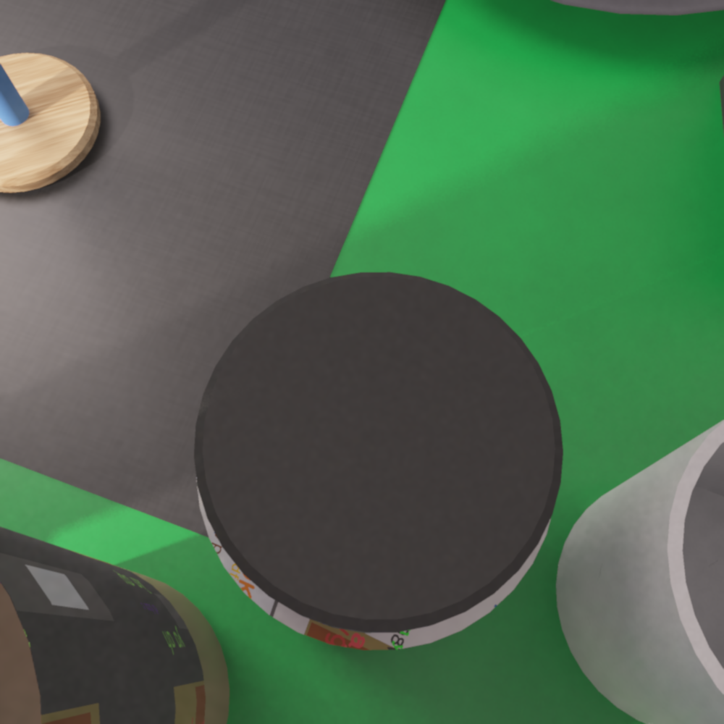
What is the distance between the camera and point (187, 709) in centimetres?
18.0

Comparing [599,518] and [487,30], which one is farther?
[487,30]

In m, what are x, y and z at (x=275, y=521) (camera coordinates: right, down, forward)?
(-0.016, 0.029, 0.144)

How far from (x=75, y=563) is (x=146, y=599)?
0.116 feet

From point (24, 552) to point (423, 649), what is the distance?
0.488ft

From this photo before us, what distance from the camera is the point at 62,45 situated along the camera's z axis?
319 millimetres

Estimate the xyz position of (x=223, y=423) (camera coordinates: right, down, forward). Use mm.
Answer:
(-26, 12, 150)

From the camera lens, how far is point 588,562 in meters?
0.216

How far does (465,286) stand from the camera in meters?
0.285

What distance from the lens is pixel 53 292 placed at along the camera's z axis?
0.928 ft

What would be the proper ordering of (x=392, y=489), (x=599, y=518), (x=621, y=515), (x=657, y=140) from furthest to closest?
(x=657, y=140) → (x=599, y=518) → (x=621, y=515) → (x=392, y=489)

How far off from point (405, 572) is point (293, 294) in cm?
5.9

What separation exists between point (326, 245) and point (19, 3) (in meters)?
0.169

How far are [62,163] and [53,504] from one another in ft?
0.408

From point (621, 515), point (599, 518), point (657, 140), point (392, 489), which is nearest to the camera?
point (392, 489)

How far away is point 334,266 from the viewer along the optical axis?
0.287 metres

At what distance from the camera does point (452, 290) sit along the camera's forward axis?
161 millimetres

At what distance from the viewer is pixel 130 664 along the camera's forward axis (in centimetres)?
14.3

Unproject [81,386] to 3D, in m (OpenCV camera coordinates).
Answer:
(-0.095, 0.008, 0.271)

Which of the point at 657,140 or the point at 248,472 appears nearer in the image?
the point at 248,472

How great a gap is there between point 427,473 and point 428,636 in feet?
0.111

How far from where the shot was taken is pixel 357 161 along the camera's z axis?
0.301 m
